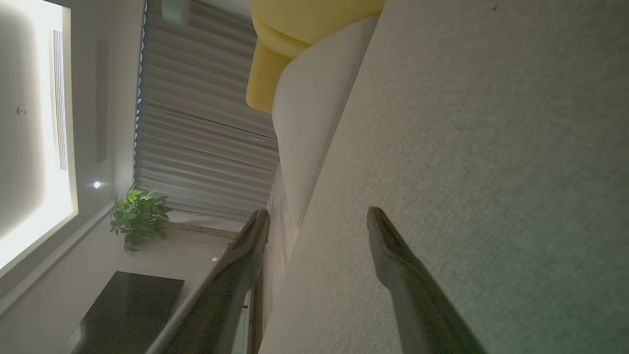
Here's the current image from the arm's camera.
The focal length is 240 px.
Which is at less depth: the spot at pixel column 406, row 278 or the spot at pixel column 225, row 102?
The spot at pixel column 406, row 278
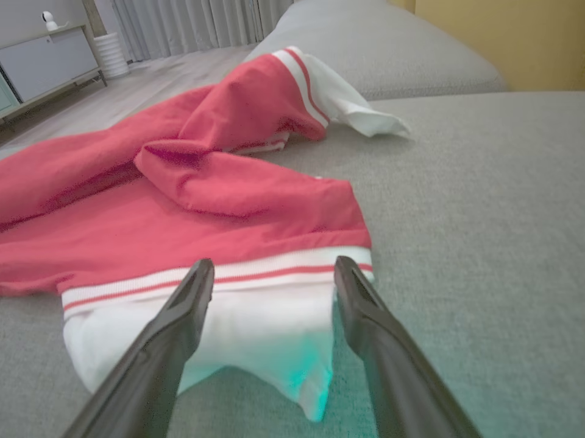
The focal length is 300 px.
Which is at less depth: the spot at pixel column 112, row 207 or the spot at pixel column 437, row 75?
The spot at pixel column 112, row 207
